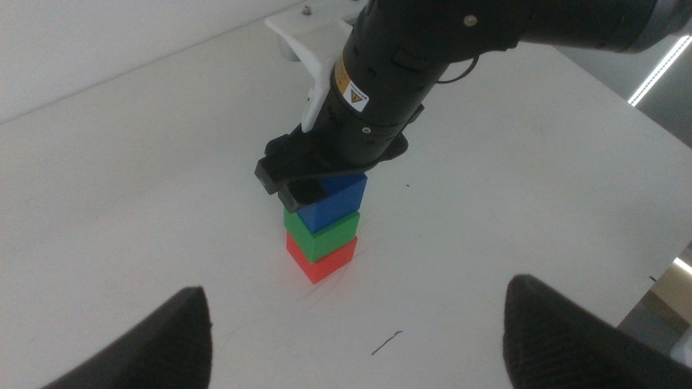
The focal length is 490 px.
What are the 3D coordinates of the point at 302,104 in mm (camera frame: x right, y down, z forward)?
(-58, -121, 656)

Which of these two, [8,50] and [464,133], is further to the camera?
[464,133]

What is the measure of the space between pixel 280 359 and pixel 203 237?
0.159 m

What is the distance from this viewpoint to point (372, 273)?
52.1 centimetres

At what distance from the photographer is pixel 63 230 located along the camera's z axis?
0.523 meters

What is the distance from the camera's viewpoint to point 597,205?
599mm

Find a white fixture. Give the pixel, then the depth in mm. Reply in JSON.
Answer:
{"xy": [308, 31], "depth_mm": 297}

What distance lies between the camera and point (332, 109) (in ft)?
0.964

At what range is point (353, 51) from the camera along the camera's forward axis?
25.8 cm

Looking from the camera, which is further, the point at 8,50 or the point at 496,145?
the point at 496,145

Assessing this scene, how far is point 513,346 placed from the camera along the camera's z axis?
114mm

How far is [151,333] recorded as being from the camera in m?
0.093

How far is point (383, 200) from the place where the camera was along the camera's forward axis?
586 millimetres

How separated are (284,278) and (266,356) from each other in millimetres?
81

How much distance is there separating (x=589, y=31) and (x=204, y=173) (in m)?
0.457

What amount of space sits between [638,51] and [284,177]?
0.204m

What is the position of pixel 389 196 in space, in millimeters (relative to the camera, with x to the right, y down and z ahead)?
(53, 2, 590)

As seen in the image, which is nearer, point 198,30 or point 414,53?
point 414,53
